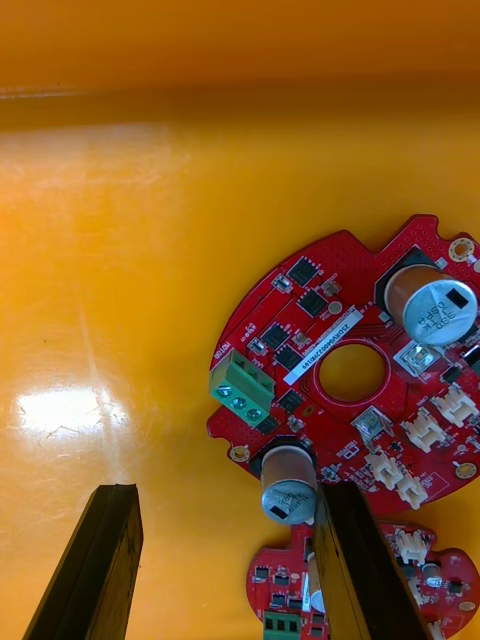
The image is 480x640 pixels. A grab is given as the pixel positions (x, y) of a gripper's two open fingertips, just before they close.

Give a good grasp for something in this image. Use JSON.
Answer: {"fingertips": [[346, 424], [439, 517]]}

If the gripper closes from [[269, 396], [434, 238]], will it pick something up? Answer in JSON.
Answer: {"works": false, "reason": "finger_hits_object"}

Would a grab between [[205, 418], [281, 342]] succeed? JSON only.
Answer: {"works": true}

